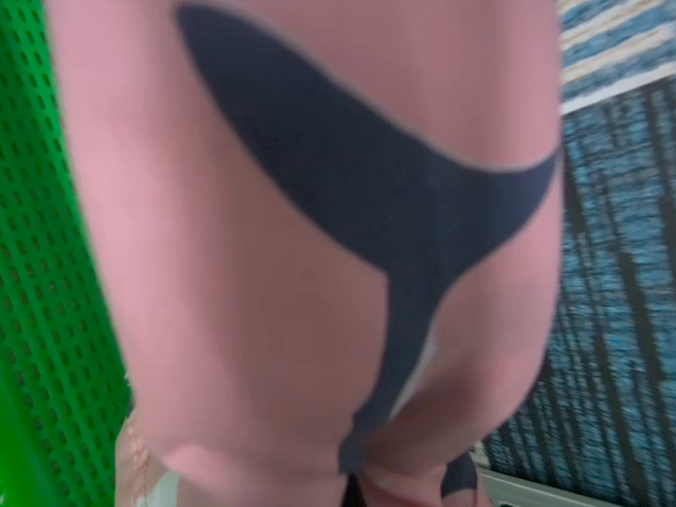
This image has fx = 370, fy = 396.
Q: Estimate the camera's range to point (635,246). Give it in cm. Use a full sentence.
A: Measured from the camera, point (635,246) is 20.1 cm away.
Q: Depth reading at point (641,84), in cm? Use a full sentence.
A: The scene depth at point (641,84) is 18.0 cm.
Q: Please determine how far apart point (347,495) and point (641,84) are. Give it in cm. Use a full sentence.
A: The real-world distance between point (347,495) and point (641,84) is approximately 21.0 cm.
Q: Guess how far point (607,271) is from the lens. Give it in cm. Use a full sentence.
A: In camera coordinates, point (607,271) has a depth of 21.2 cm.
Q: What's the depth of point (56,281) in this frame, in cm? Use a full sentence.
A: Measured from the camera, point (56,281) is 19.3 cm away.
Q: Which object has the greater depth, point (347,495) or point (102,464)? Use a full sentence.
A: For point (347,495) versus point (102,464), the deeper object is point (102,464).
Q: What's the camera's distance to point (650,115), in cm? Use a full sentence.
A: The scene depth at point (650,115) is 18.2 cm.
